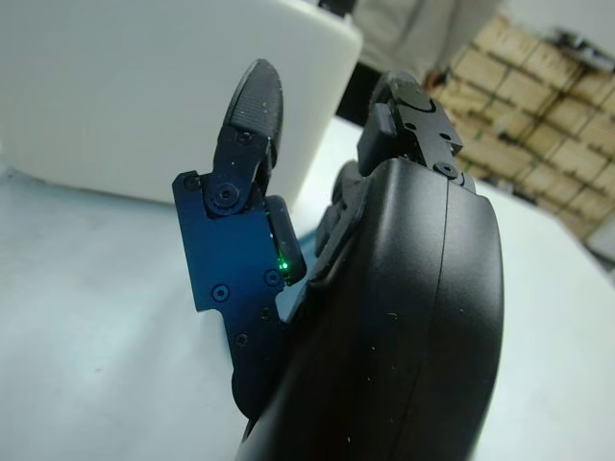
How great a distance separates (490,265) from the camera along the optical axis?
0.215ft

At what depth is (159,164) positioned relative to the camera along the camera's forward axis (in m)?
0.21

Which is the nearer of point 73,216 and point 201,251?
point 201,251

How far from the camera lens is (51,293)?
17.5 cm

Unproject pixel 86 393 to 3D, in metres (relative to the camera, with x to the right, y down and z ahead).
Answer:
(-0.112, 0.087, 0.149)

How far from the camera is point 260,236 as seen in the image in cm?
7.7

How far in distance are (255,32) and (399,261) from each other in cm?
16.1

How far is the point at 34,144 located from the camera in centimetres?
19.1

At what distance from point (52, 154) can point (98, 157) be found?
0.03 metres

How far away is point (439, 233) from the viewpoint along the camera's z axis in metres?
0.07

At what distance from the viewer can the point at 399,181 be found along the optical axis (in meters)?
0.07

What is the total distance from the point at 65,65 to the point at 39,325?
5.86 inches

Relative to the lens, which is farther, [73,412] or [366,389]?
[73,412]

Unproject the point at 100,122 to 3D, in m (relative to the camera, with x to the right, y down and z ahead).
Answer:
(-0.129, -0.068, 0.187)

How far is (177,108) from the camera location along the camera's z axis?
0.19m

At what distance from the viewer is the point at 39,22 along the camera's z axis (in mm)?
146

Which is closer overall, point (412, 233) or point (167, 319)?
point (412, 233)

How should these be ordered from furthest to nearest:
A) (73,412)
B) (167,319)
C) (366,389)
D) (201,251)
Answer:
(167,319)
(73,412)
(201,251)
(366,389)

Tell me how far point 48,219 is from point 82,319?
0.09 metres

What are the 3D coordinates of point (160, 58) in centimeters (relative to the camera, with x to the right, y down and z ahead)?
(-8.0, -9.8, 16.7)

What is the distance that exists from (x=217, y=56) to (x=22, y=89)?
11.8 cm

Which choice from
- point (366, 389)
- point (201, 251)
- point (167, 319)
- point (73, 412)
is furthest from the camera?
point (167, 319)

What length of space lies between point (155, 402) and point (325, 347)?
149 millimetres
